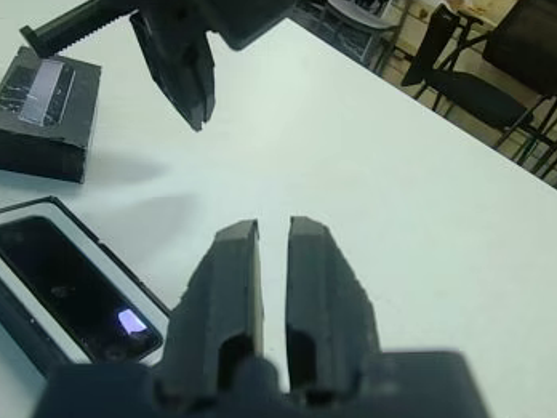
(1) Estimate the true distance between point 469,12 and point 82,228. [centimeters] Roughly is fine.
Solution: 287 centimeters
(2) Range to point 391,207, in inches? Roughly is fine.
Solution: 16 inches
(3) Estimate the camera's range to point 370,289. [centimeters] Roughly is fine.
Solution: 30 centimeters
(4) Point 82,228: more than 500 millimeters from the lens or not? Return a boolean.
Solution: false
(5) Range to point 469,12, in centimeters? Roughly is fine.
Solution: 265 centimeters
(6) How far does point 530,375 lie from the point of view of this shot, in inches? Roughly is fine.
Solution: 11 inches
